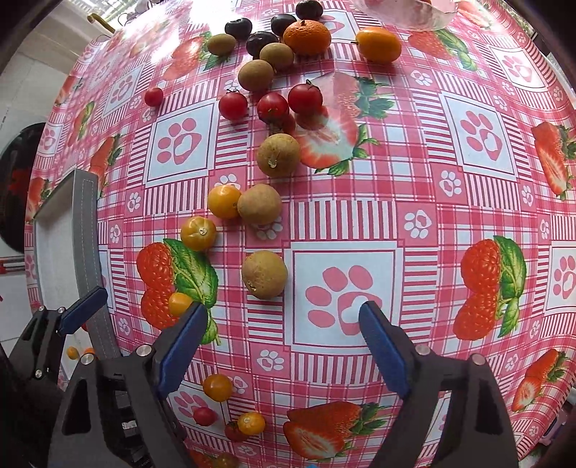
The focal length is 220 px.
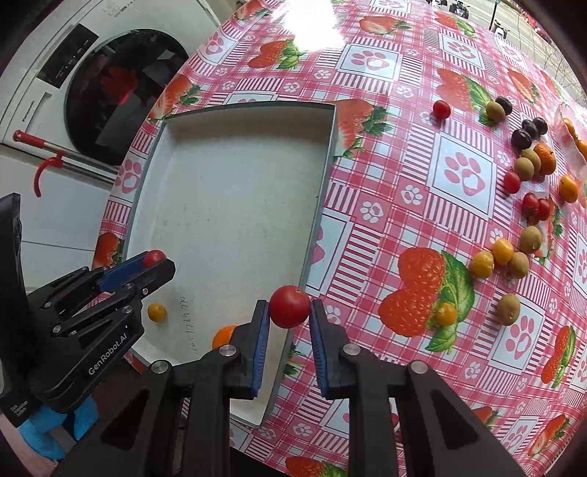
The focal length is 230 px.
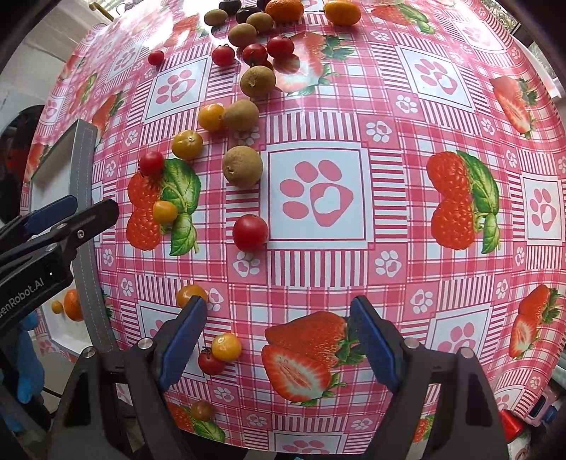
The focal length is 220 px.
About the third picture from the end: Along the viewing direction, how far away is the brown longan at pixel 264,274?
approximately 11.7 cm

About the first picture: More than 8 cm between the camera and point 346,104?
yes

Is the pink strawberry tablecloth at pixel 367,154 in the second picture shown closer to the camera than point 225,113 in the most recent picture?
no

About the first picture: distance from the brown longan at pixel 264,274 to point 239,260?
approximately 3.5 cm

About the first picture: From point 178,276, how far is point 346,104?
approximately 17.7 cm

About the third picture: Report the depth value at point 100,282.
approximately 20.6 cm

